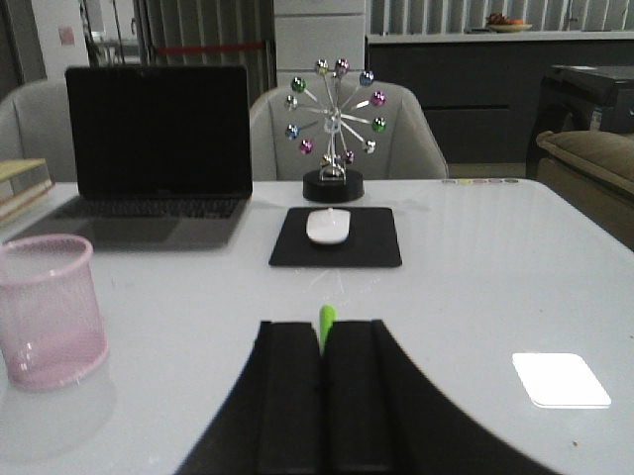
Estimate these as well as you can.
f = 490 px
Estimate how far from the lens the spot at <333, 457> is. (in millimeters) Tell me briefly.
In camera coordinates, the spot at <333, 457> has a depth of 78 millimeters.
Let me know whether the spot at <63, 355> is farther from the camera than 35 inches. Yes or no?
No.
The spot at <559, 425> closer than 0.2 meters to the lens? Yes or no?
No.
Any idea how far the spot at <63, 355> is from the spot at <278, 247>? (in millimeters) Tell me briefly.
Going straight from the spot at <63, 355> to the spot at <278, 247> covers 297 millimeters.
